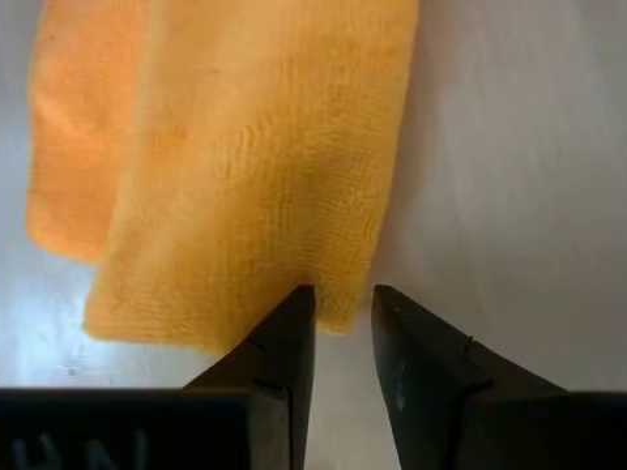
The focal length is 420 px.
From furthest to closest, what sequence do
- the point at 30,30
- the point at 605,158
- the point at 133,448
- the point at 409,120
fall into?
1. the point at 30,30
2. the point at 409,120
3. the point at 605,158
4. the point at 133,448

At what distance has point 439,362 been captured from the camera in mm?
66

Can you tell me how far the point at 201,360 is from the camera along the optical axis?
0.514 ft

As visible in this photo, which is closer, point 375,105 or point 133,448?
point 133,448

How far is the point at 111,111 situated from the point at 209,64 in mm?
65

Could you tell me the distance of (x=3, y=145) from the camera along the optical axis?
22.3 cm

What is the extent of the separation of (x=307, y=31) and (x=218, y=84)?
0.095 ft

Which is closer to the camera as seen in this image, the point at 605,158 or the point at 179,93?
the point at 605,158

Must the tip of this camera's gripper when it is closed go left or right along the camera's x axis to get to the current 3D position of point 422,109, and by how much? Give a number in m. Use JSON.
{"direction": "right", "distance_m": 0.021}

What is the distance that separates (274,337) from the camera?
75mm

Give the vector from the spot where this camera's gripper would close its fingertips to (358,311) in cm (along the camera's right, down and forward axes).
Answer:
(0.6, 0.2, 1.3)

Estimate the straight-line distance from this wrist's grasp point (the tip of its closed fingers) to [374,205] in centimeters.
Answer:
2.9

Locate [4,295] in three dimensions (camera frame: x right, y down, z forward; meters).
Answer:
(-0.174, 0.034, 0.230)

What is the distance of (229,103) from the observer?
11.4 cm

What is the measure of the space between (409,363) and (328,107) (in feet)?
0.212

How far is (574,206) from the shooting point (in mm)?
95

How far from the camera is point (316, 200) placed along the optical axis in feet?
0.363

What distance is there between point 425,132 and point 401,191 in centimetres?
1.6

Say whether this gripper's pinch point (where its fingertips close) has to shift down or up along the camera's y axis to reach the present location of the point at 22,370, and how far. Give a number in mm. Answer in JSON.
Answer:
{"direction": "down", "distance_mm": 54}

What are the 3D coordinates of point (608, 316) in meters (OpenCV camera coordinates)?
(0.064, 0.018, 0.093)

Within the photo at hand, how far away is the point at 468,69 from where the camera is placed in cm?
10.5

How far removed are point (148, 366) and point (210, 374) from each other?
0.125 metres

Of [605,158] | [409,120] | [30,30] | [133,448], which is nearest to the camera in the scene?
[133,448]

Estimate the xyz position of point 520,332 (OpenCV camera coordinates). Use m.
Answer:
(0.049, 0.023, 0.102)

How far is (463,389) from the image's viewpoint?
0.193 feet

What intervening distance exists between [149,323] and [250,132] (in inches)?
2.36
